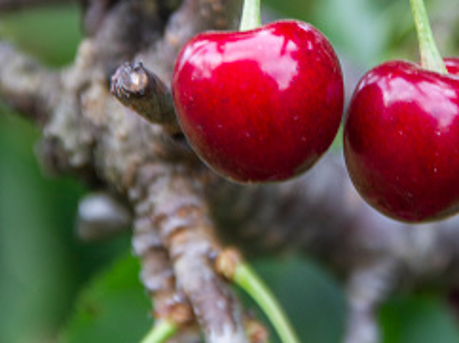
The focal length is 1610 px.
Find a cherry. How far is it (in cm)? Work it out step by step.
Location: (258, 99)
Edge pixels: (177, 107), (342, 91)
Apparent size = √((342 − 177)² + (107 − 91)²) = 166 px
Actual size ≈ 2.4 cm
Distance from the camera = focal length × actual size / apparent size = 1610 × 2.4 / 166 = 23.3 cm
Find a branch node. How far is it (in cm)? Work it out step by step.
Location: (145, 95)
Edge pixels: (118, 69), (179, 133)
Apparent size = √((179 − 118)² + (133 − 69)²) = 88 px
Actual size ≈ 1.4 cm
Distance from the camera = focal length × actual size / apparent size = 1610 × 1.4 / 88 = 25.6 cm
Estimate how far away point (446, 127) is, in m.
0.233
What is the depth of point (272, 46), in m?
0.228
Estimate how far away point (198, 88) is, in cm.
22.8
